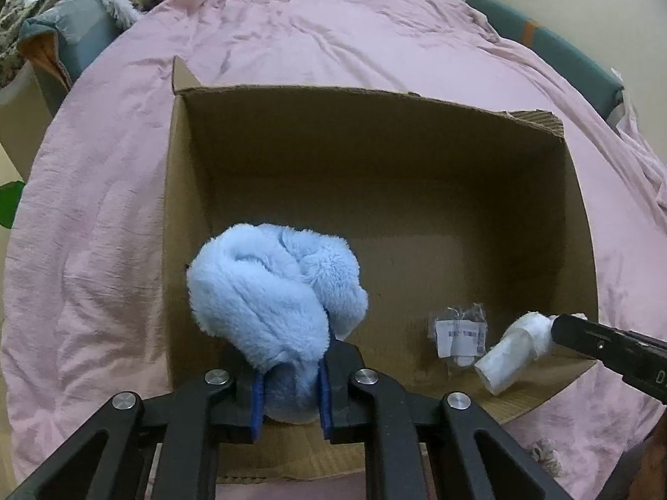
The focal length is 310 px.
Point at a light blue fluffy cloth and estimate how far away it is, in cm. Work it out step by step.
Location: (270, 288)
Edge pixels: (187, 271), (329, 339)
Span in pixels = √((329 − 187)² + (339 − 271)²) = 157 px
True span ≈ 4.6 cm
Distance from the camera = focal length × true span / span in pixels = 310 × 4.6 / 157 = 9.1 cm
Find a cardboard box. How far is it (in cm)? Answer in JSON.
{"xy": [455, 205], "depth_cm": 24.7}
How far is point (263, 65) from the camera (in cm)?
47.4
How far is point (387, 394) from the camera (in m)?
0.070
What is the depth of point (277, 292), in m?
0.084
